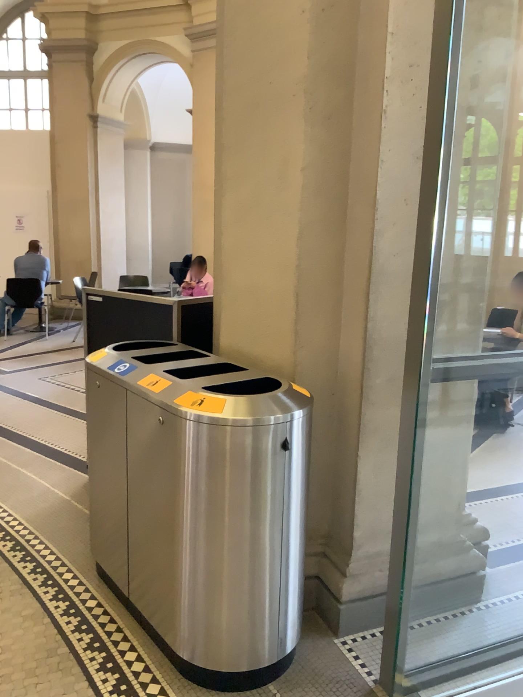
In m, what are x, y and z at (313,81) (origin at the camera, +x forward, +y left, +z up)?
(2.09, -0.18, 0.95)

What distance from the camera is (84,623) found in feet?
7.50

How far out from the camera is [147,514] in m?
2.17

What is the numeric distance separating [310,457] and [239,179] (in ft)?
3.96

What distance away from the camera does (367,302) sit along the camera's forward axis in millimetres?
2156

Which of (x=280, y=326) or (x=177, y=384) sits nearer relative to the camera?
(x=177, y=384)

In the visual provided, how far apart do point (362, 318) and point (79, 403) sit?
3.42 metres

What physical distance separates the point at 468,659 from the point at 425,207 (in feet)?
5.49

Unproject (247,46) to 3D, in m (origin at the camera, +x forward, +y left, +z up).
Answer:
(2.33, 0.06, 1.20)

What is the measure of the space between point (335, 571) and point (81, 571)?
1.14 metres

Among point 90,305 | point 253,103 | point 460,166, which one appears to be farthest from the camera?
point 90,305

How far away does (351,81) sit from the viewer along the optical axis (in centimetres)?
213

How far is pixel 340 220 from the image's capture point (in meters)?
2.22

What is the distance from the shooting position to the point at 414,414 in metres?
1.78

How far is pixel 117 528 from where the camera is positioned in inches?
97.4

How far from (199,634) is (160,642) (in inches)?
13.3

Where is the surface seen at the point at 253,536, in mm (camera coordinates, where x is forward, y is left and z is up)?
(1852, 30, -604)

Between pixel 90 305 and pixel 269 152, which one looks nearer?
pixel 269 152

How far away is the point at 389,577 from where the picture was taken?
1945mm

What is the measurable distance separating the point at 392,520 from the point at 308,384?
2.11 ft

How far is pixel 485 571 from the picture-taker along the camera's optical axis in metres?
2.71

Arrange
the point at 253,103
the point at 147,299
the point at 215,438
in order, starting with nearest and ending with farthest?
the point at 215,438 → the point at 253,103 → the point at 147,299
